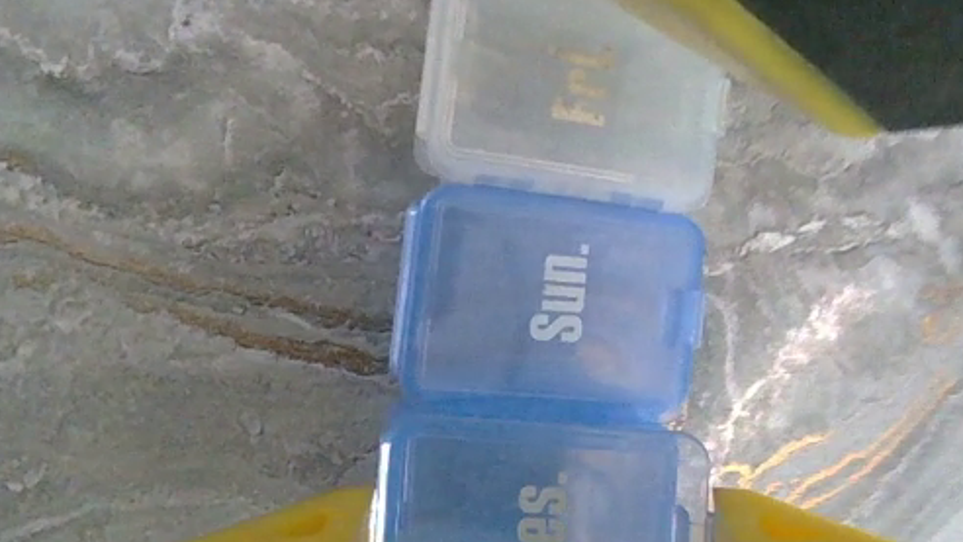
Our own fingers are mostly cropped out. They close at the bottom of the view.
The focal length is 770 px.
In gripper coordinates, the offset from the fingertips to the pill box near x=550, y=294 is 0.00 meters right, 0.02 meters up and 0.02 meters forward.
